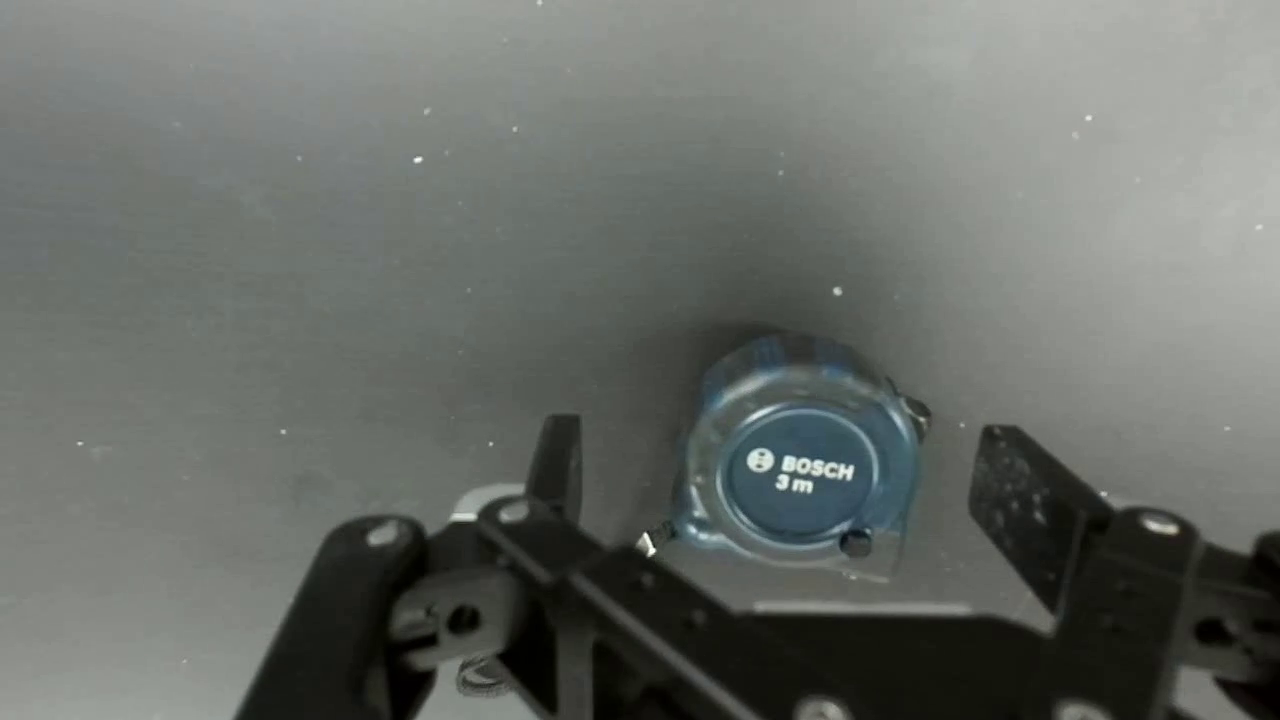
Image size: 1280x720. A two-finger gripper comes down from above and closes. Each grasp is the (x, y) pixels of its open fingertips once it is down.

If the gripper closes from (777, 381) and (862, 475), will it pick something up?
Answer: No

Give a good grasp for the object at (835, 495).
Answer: [[627, 471], [934, 400]]

